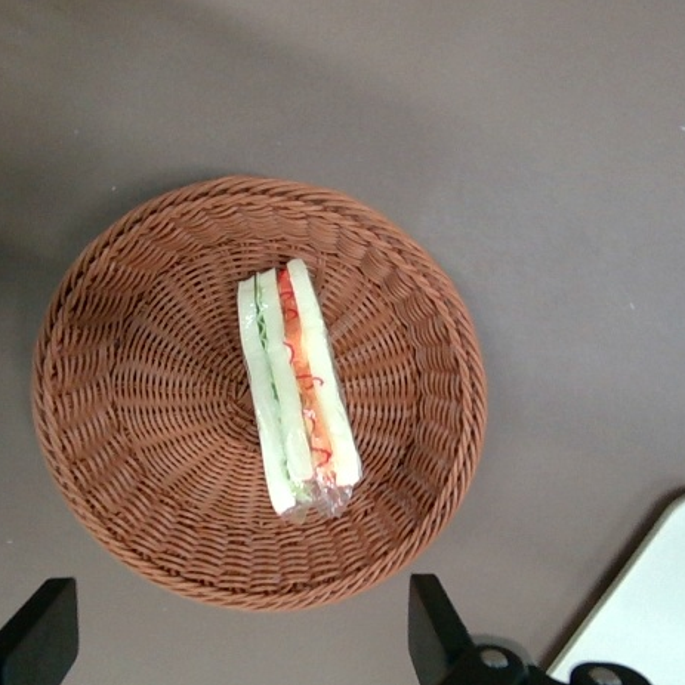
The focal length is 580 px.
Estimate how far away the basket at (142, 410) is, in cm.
37.2
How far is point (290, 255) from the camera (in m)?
0.385
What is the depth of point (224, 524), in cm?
43.8
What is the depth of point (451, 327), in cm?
35.2
